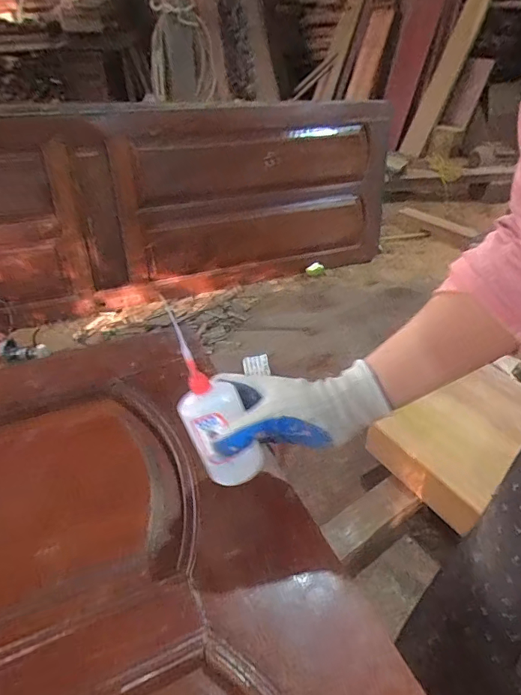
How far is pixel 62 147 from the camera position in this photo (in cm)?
193.1

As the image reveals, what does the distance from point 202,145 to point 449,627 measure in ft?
6.893

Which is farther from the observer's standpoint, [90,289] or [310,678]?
[90,289]

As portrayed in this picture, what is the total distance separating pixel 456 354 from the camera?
37.5 cm

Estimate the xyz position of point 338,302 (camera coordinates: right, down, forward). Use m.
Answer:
(0.392, -0.226, 2.281)

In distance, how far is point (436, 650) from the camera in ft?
1.561

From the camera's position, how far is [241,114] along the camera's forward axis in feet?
6.980

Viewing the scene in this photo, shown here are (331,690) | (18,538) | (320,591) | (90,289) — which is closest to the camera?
(331,690)

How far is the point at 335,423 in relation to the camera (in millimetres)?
394

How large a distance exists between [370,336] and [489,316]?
1658 millimetres

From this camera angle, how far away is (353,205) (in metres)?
2.461

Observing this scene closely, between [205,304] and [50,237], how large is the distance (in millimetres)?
756

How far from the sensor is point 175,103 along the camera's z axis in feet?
6.815

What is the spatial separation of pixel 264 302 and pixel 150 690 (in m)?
2.037

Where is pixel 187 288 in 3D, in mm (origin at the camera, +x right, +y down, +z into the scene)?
(-380, -307, 2356)

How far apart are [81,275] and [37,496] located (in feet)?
6.189

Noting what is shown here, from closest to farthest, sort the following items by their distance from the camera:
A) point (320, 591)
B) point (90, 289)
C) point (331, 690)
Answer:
point (331, 690)
point (320, 591)
point (90, 289)

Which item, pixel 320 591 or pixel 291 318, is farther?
pixel 291 318

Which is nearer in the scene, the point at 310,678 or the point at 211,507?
the point at 310,678

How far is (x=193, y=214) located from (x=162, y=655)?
6.823ft

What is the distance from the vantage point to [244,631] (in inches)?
14.51

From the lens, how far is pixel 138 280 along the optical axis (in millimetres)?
2263

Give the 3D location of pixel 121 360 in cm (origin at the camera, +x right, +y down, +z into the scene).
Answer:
(-19.8, 1.8, 65.0)
